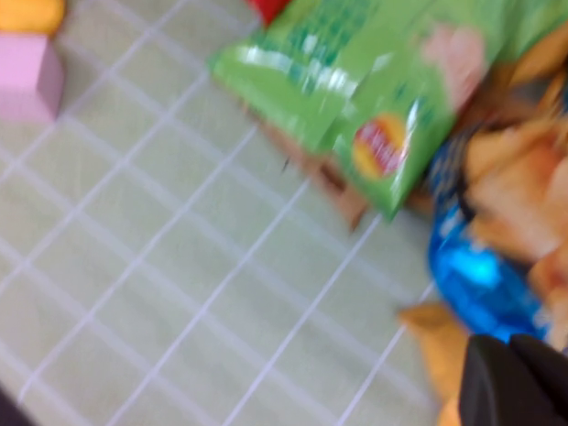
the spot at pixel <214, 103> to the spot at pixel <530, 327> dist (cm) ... 22
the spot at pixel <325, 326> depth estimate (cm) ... 32
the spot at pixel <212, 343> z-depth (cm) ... 31
